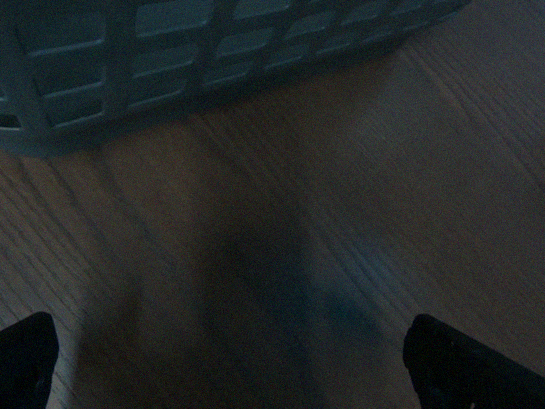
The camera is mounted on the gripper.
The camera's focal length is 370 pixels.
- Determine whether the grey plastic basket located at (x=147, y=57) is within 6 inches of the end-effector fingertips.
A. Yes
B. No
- A.
